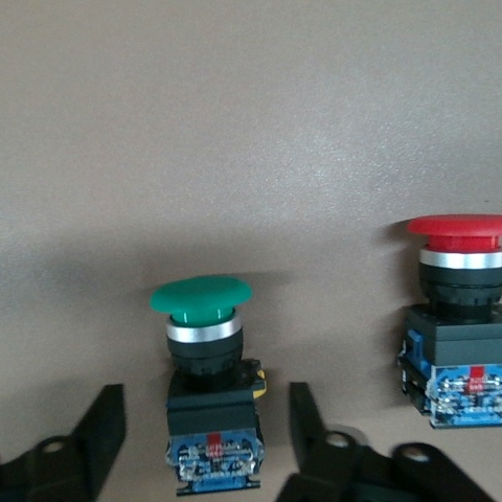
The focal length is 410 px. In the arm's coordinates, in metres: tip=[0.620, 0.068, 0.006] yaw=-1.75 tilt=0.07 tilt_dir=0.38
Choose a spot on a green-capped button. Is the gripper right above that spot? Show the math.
Green-capped button: pixel (203, 344)
Spot straight below the gripper: (205, 400)
Gap right in the picture ~ 0.002 m
Gap up in the picture ~ 0.028 m
Picture right, in the arm's axes = (cos(yaw), sin(yaw)) = (cos(-1.75), sin(-1.75)) = (-0.178, -0.984)
Picture up, in the arm's axes = (-sin(yaw), cos(yaw)) = (0.984, -0.178)
Move = gap right * picture right + gap up * picture up = 0.002 * (-0.178, -0.984) + 0.028 * (0.984, -0.178) = (0.027, -0.007) m
Target = tip + move = (0.620, 0.068) + (0.027, -0.007) = (0.647, 0.061) m
Length of the move = sqrt(0.027**2 + (-0.007)**2) = 0.028 m
Lined up (within 0.02 m)? 0.028 >= 0.02, so no
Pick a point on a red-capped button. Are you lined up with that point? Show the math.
Red-capped button: pixel (465, 315)
Spot straight below the gripper: (205, 400)
Gap right in the picture ~ 0.096 m
Gap up in the picture ~ 0.037 m
Picture right, in the arm's axes = (cos(yaw), sin(yaw)) = (cos(-1.75), sin(-1.75)) = (-0.178, -0.984)
Picture up, in the arm's axes = (-sin(yaw), cos(yaw)) = (0.984, -0.178)
Move = gap right * picture right + gap up * picture up = 0.096 * (-0.178, -0.984) + 0.037 * (0.984, -0.178) = (0.019, -0.101) m
Target = tip + move = (0.620, 0.068) + (0.019, -0.101) = (0.639, -0.033) m
Length of the move = sqrt(0.019**2 + (-0.101)**2) = 0.103 m
Lined up (within 0.02 m)? 0.103 >= 0.02, so no
